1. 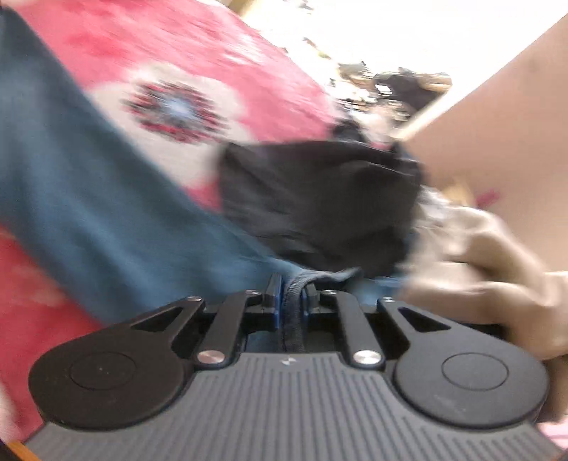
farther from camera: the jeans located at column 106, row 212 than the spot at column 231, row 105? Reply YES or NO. NO
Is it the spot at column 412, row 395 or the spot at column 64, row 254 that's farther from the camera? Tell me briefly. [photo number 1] The spot at column 64, row 254, by depth.
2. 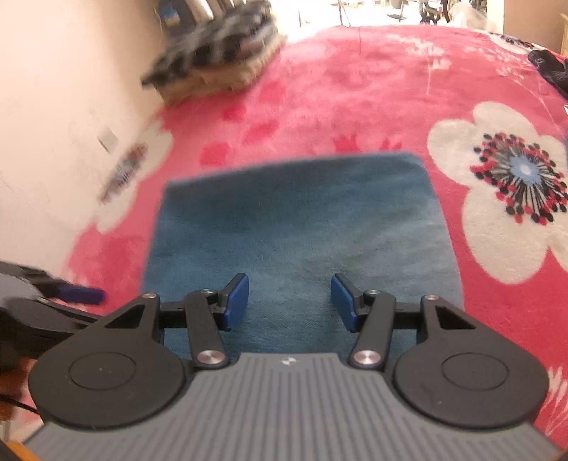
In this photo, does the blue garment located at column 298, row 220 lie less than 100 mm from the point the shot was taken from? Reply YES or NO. NO
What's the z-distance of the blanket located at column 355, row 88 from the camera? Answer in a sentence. That's 350 mm.
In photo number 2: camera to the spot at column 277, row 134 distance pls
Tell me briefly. 331 mm or so.
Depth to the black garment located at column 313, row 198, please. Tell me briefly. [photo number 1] Approximately 337 mm.
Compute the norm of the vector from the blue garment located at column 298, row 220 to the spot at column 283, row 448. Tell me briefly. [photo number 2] Close to 171 mm.
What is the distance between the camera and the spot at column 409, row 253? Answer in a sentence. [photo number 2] Its depth is about 169 mm.
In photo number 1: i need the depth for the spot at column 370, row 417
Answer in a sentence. Its depth is about 39 mm.
